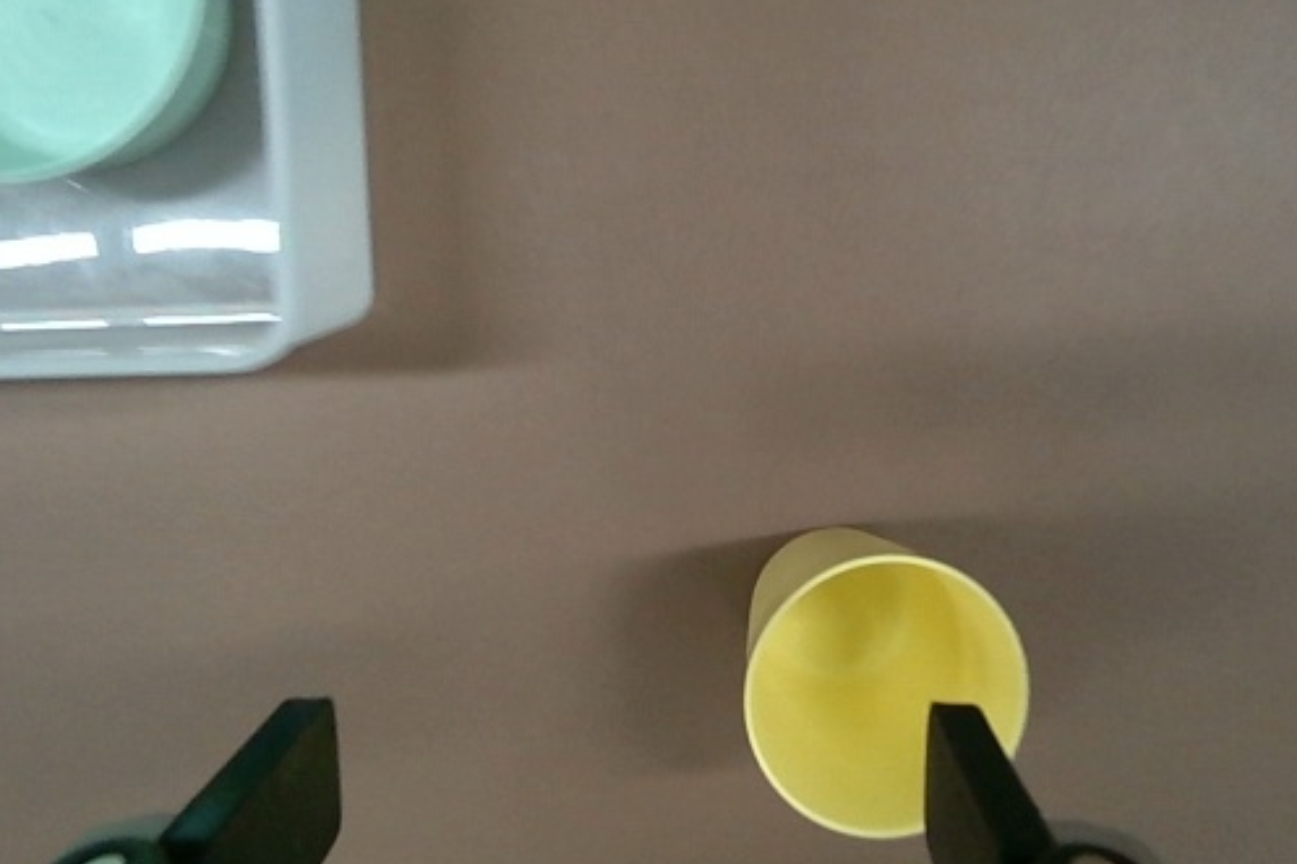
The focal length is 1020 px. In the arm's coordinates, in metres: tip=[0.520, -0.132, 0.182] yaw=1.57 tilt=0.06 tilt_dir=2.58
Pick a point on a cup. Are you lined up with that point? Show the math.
Cup: pixel (870, 630)
Where the gripper would land: (649, 543)
Offset right in the image ≈ 0.073 m
Offset up in the image ≈ -0.029 m
Image right, in the arm's axes = (cos(yaw), sin(yaw)) = (cos(1.57), sin(1.57)) = (0.001, 1.000)
Image up, in the arm's axes = (-sin(yaw), cos(yaw)) = (-1.000, 0.001)
Move = offset right × image right + offset up × image up = 0.073 × (0.001, 1.000) + (-0.029) × (-1.000, 0.001) = (0.029, 0.073) m
Target = tip + move = (0.520, -0.132) + (0.029, 0.073) = (0.549, -0.059) m
Distance to move = √(0.029² + 0.073²) = 0.079 m
Lined up (within 0.02 m)? 0.079 ≥ 0.02, so no
